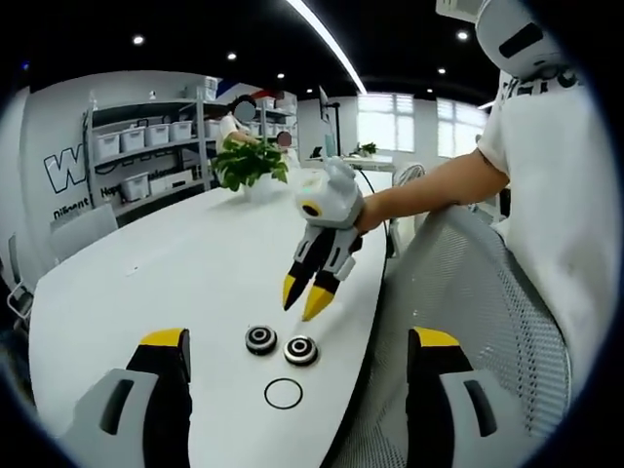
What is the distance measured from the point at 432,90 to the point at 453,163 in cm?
593.5

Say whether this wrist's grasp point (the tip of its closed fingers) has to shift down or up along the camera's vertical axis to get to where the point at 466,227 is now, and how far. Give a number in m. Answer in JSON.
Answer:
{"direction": "up", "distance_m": 0.071}

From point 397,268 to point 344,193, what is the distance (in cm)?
20.5

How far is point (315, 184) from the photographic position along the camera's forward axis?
0.24 metres

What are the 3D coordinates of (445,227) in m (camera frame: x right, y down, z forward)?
(0.205, -0.015, 0.263)

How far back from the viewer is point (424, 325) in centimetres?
20.9

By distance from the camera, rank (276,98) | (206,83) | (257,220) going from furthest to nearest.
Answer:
(276,98)
(206,83)
(257,220)

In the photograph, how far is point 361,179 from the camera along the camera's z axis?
133.4cm

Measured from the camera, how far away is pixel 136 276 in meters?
0.40

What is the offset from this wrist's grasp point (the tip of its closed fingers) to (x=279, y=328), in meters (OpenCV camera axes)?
(-0.048, 0.077, 0.172)

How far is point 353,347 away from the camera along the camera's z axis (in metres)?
0.25

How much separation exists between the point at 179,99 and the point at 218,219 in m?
2.24

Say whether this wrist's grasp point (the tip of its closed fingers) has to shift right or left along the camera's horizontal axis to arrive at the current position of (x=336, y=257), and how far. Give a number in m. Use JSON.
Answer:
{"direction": "right", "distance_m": 0.031}

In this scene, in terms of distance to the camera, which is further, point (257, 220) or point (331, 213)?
point (257, 220)

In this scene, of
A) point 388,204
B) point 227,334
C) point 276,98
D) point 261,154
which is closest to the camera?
point 227,334

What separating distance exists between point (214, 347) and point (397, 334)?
0.26m

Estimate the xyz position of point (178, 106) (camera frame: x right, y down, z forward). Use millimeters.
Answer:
(-1711, -1716, 1901)

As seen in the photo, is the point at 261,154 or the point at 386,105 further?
the point at 386,105

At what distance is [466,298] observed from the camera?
0.16 meters

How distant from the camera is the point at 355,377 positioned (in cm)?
20.5

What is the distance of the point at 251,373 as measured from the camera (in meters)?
0.21

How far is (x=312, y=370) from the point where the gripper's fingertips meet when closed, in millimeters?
150

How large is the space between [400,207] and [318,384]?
0.921 ft

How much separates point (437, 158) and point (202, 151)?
5.49 m

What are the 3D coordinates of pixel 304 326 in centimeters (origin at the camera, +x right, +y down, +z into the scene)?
(-0.7, 13.3, 29.1)

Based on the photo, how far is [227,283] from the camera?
0.39 m

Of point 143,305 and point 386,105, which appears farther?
point 386,105
